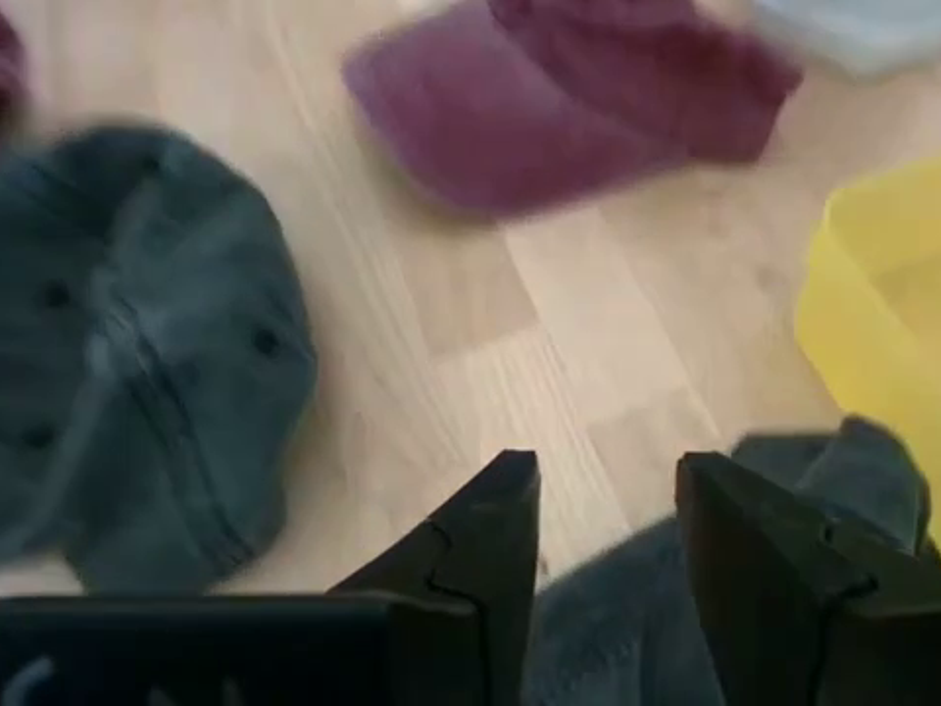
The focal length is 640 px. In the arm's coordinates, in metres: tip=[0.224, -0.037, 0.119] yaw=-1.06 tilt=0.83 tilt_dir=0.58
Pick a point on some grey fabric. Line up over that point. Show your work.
Grey fabric: pixel (618, 654)
Spot straight below the gripper: (605, 568)
Error right in the image ≈ 0.002 m
Error up in the image ≈ -0.025 m
Image right, in the arm's axes = (cos(yaw), sin(yaw)) = (cos(-1.06), sin(-1.06)) = (0.489, -0.872)
Image up, in the arm's axes = (-sin(yaw), cos(yaw)) = (0.872, 0.489)
Move = error right × image right + error up × image up = 0.002 × (0.489, -0.872) + (-0.025) × (0.872, 0.489) = (-0.021, -0.014) m
Target = tip + move = (0.224, -0.037) + (-0.021, -0.014) = (0.203, -0.051) m
Length of the move = √((-0.021)² + (-0.014)²) = 0.025 m
Lined up before moving (within 0.02 m)? 0.025 ≥ 0.02, so no
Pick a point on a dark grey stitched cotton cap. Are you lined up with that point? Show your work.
Dark grey stitched cotton cap: pixel (118, 359)
Spot straight below the gripper: (605, 568)
Error right in the image ≈ -0.149 m
Error up in the image ≈ 0.056 m
Image right, in the arm's axes = (cos(yaw), sin(yaw)) = (cos(-1.06), sin(-1.06)) = (0.489, -0.872)
Image up, in the arm's axes = (-sin(yaw), cos(yaw)) = (0.872, 0.489)
Move = error right × image right + error up × image up = -0.149 × (0.489, -0.872) + 0.056 × (0.872, 0.489) = (-0.024, 0.157) m
Target = tip + move = (0.224, -0.037) + (-0.024, 0.157) = (0.200, 0.120) m
Length of the move = √((-0.024)² + 0.157²) = 0.159 m
Lined up (within 0.02 m)? 0.159 ≥ 0.02, so no
